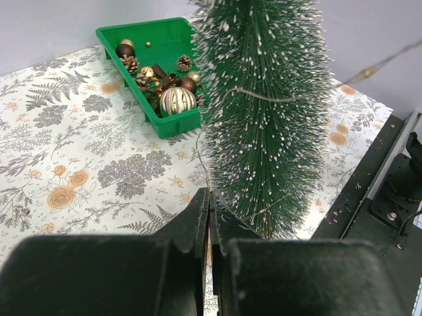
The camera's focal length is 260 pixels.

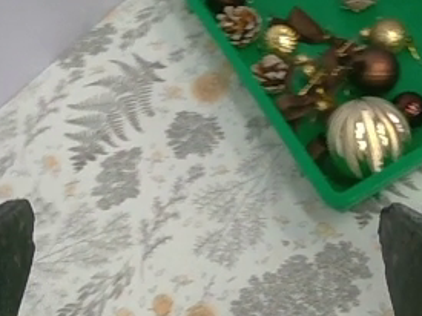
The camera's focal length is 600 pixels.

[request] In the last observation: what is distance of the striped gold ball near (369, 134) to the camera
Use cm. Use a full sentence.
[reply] From the lens, the striped gold ball near (369, 134) is about 51.4 centimeters away.
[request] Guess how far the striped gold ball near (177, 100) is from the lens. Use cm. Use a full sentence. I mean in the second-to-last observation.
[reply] The striped gold ball near (177, 100) appears at a camera distance of 48.5 centimeters.
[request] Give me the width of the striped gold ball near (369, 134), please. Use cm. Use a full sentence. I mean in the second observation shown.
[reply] Measured across, the striped gold ball near (369, 134) comes to 7.1 centimeters.
